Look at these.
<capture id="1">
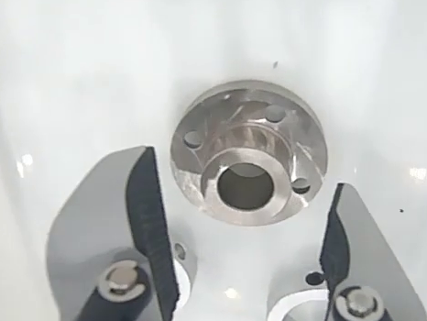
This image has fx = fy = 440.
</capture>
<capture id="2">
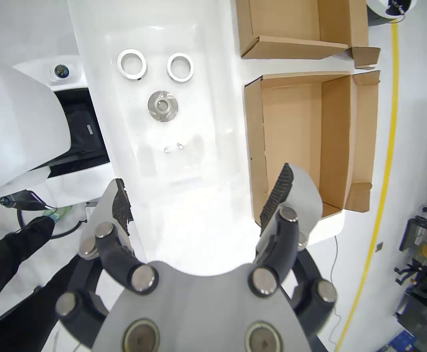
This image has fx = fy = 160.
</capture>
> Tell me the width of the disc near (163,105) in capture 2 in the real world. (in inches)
2.2 in
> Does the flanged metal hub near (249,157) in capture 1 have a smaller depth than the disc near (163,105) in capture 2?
yes
